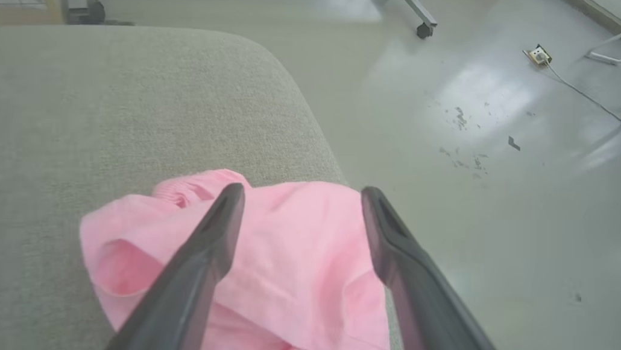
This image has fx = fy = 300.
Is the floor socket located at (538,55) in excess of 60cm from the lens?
Yes
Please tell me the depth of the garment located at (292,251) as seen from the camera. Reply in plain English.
Maybe 16.1cm.
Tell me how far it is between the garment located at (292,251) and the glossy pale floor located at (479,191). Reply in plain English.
I get 88.1cm.
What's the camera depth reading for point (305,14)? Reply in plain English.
That's 107.5cm.
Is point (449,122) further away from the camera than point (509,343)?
Yes
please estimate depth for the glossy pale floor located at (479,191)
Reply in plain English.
88.9cm from the camera.
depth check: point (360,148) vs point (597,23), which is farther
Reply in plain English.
I think point (597,23).
